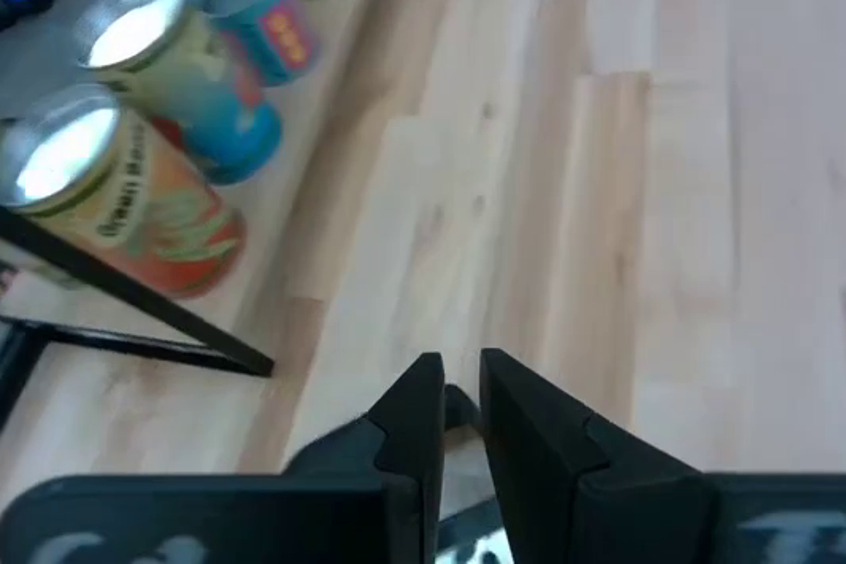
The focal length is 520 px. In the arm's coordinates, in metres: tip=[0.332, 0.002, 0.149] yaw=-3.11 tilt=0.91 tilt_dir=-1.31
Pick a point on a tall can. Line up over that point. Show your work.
Tall can: pixel (259, 21)
Where the gripper would land: (529, 489)
Gap right in the image ≈ -0.127 m
Gap up in the image ≈ 0.266 m
Image right, in the arm's axes = (cos(yaw), sin(yaw)) = (cos(-3.11), sin(-3.11)) = (-1.000, -0.032)
Image up, in the arm's axes = (-sin(yaw), cos(yaw)) = (0.032, -1.000)
Move = gap right × image right + gap up × image up = -0.127 × (-1.000, -0.032) + 0.266 × (0.032, -1.000) = (0.136, -0.262) m
Target = tip + move = (0.332, 0.002) + (0.136, -0.262) = (0.468, -0.260) m
Distance to move = √(0.136² + (-0.262)²) = 0.295 m
Lined up before moving (within 0.02 m)? 0.295 ≥ 0.02, so no
